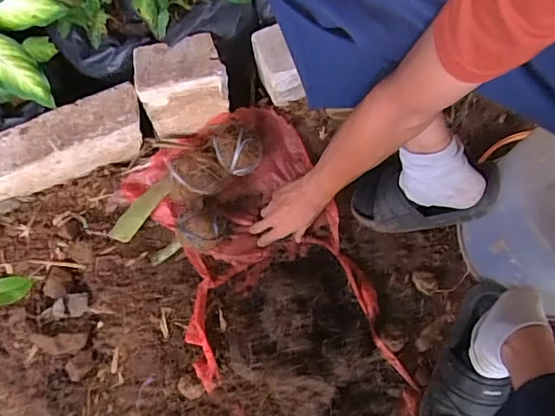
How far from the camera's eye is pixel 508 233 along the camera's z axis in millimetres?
669

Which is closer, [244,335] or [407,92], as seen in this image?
[407,92]

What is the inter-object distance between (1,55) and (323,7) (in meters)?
0.406

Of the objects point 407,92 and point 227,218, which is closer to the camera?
point 407,92

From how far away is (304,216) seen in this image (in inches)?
28.93

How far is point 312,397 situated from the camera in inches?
29.17

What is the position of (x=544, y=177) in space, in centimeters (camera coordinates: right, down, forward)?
(30.9, -3.6, 57.4)

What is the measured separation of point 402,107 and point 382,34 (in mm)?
69

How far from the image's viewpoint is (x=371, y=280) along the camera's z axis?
820 millimetres

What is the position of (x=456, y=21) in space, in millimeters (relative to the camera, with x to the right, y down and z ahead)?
(127, -133, 353)

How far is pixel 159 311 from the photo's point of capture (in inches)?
33.17

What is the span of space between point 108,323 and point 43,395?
0.504ft

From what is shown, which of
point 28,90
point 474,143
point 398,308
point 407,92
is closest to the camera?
point 407,92

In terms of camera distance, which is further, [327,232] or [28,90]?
[327,232]

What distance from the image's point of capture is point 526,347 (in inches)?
24.20

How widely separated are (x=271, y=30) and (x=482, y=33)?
537 millimetres

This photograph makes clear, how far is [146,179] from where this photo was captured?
87.1 cm

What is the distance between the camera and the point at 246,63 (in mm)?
906

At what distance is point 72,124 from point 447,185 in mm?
569

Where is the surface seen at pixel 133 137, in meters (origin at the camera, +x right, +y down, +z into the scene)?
(-0.236, -0.116, 0.809)

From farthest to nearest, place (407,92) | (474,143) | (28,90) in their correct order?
(474,143), (28,90), (407,92)

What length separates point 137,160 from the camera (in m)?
0.880

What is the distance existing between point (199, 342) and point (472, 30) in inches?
25.13
